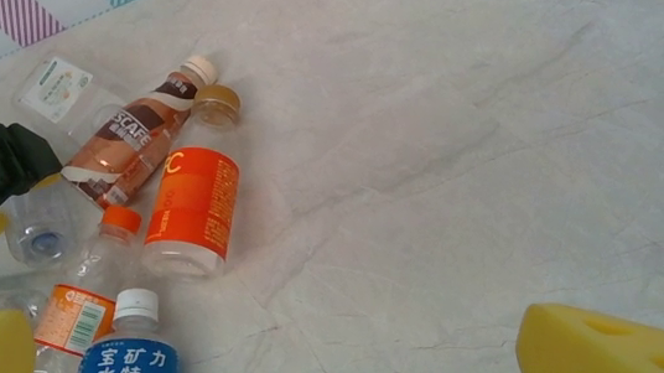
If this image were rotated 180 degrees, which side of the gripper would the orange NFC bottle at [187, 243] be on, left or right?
Right.
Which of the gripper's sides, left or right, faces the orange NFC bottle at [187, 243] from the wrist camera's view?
Left.
